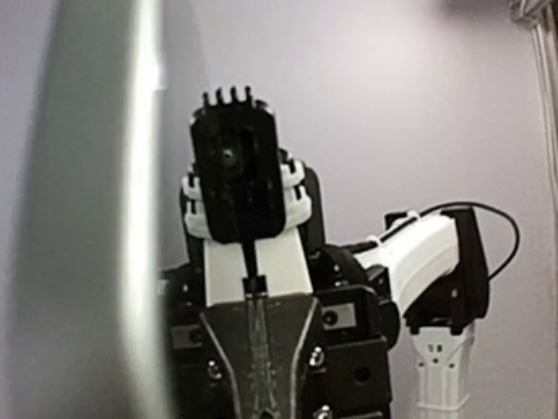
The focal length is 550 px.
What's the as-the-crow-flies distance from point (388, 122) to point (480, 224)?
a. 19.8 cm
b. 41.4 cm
a
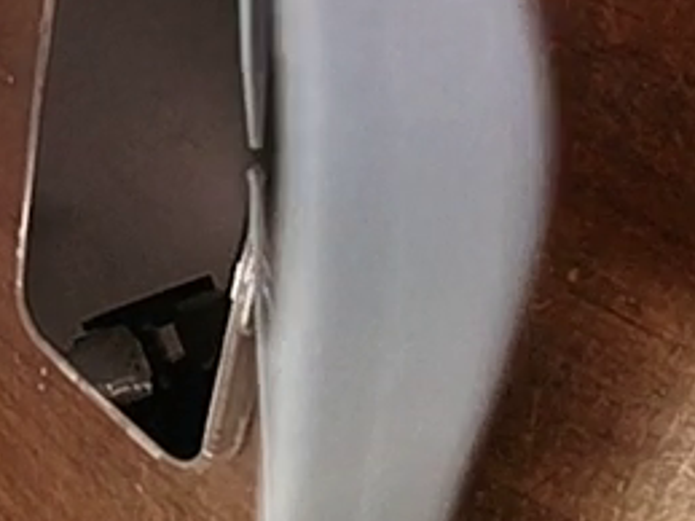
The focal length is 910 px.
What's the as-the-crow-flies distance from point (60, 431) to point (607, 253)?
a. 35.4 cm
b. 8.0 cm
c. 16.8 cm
c
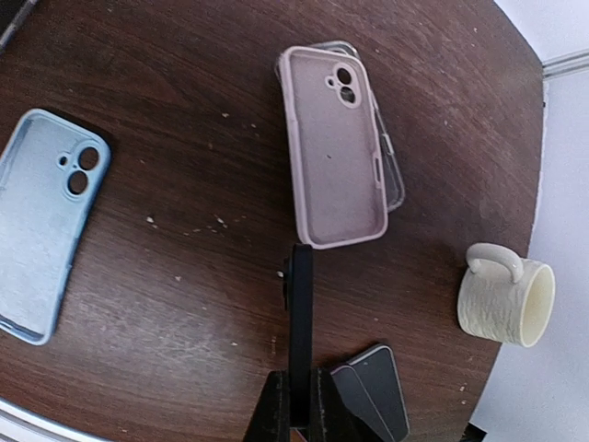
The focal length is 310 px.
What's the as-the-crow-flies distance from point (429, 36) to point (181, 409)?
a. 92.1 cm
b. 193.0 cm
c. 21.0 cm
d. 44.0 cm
d
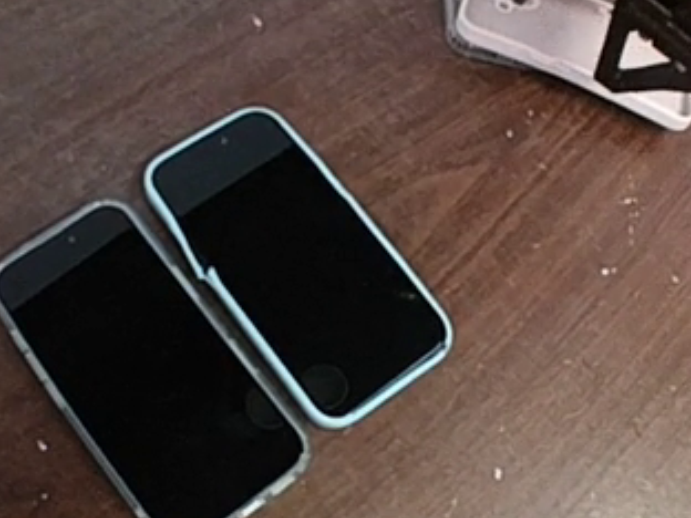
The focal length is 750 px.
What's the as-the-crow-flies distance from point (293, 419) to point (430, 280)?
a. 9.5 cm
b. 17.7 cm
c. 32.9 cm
a
